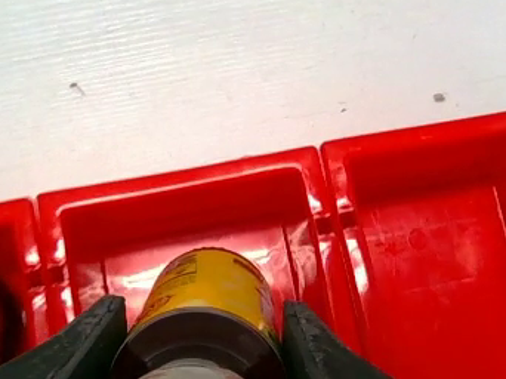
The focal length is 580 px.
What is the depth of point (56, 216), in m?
0.239
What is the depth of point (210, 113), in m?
0.326
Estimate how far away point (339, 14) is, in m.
0.336
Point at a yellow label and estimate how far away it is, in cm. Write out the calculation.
Pixel: (218, 280)
Opposite edges: (153, 288), (271, 298)
Apparent size = √((271 - 153)² + (298 - 288)²) = 118 px
Physical size ≈ 3.1 cm
Depth = focal length × physical size / apparent size = 580 × 3.1 / 118 = 15.2 cm
